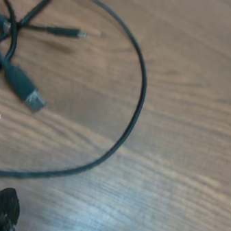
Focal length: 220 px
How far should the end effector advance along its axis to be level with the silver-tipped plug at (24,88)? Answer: About 10 cm along the axis.
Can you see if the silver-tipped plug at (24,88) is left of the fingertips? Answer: yes
